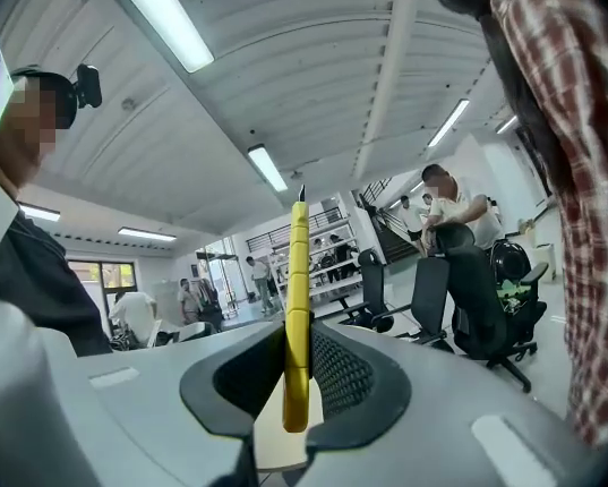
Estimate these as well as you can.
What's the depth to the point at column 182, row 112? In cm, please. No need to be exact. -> approx. 117 centimetres
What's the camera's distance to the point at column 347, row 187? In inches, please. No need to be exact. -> approx. 160 inches
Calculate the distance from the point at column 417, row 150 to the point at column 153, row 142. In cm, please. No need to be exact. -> approx. 510 centimetres
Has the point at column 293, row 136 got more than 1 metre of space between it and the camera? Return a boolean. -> true
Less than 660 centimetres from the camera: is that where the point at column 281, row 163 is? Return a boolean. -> true
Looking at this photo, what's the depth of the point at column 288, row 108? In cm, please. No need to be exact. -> approx. 163 centimetres
